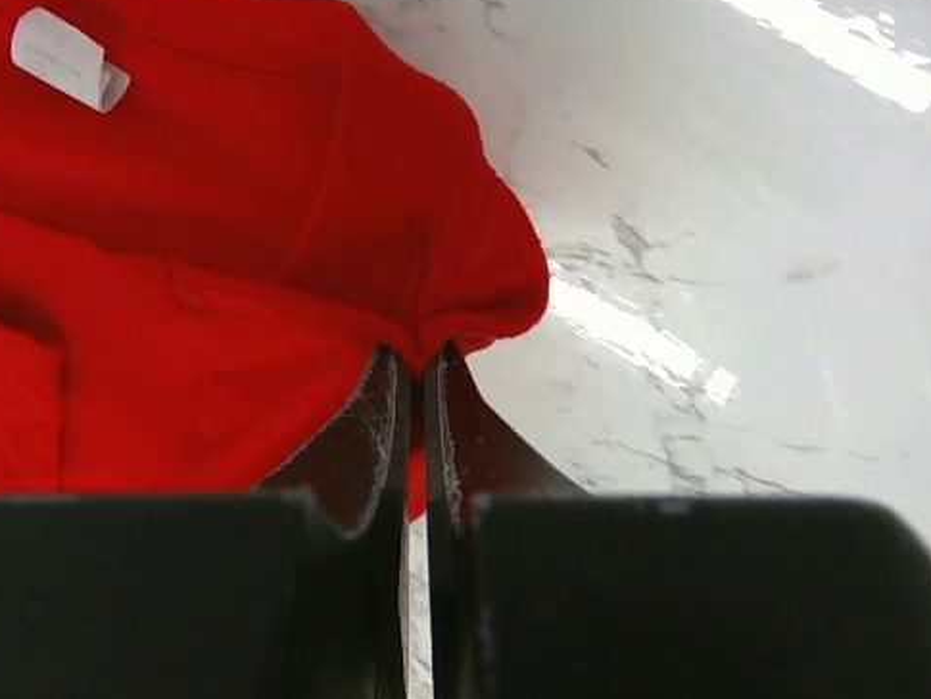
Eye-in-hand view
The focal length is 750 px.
1. The length of the small white neck label at (x=52, y=50) is what?
0.028 meters.
2. For this image, determine the depth of the small white neck label at (x=52, y=50).
0.175 meters.
